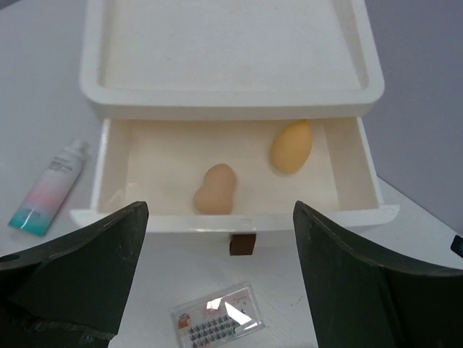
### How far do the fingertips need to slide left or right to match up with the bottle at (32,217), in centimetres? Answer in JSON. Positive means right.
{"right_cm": -27.0}

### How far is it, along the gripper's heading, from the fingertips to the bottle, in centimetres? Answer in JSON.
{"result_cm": 11.9}

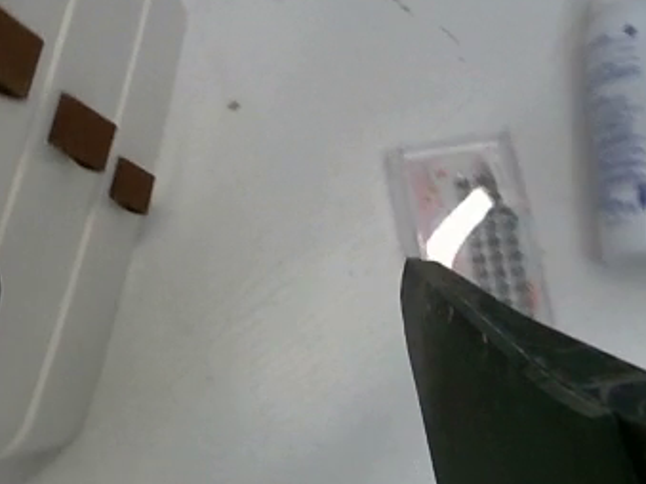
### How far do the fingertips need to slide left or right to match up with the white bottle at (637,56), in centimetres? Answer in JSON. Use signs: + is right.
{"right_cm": 20.7}

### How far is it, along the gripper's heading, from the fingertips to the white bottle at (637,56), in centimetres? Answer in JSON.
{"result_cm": 20.2}

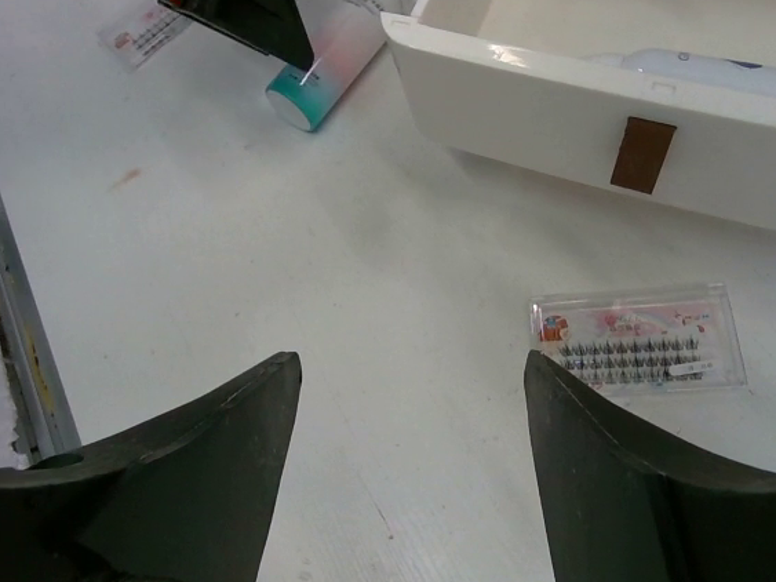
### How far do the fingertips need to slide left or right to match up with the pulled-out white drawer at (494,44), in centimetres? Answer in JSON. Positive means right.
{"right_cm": 3.2}

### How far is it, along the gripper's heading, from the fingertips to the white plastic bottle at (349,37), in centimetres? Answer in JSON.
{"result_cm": 33.1}

